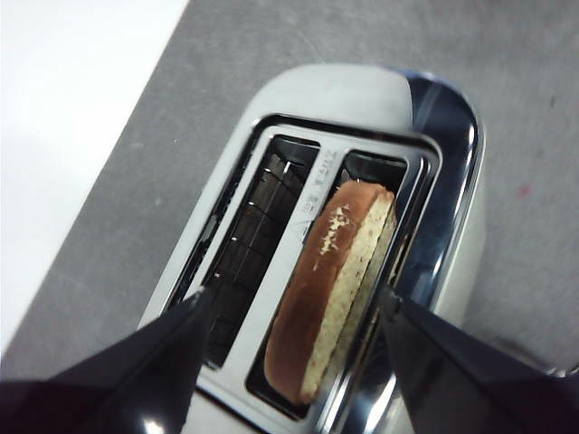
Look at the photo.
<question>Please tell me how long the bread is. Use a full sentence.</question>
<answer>The object referred to as the bread is roughly 98 mm long.</answer>
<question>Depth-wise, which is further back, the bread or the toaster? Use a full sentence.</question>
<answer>As for the bread and the toaster, the farther away is the toaster.</answer>
